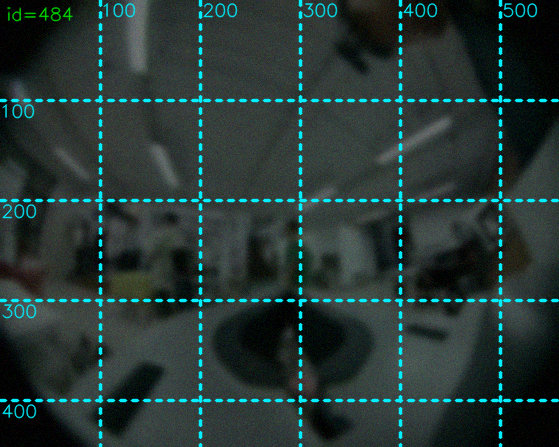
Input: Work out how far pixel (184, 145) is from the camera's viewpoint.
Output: 1.65 m.
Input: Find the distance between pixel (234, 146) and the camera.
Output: Looks like 1.86 m.
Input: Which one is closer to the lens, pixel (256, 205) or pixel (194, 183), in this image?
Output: Pixel (194, 183).
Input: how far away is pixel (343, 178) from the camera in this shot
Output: Approximately 2.76 m.
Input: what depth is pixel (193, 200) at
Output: It's 3.40 m away.
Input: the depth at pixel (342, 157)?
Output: 2.12 m.
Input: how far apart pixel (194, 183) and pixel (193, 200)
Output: It's about 0.90 m.
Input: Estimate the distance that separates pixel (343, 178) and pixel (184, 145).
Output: Roughly 3.15 m in a straight line.
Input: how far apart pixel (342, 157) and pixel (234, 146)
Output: It's about 1.84 m.
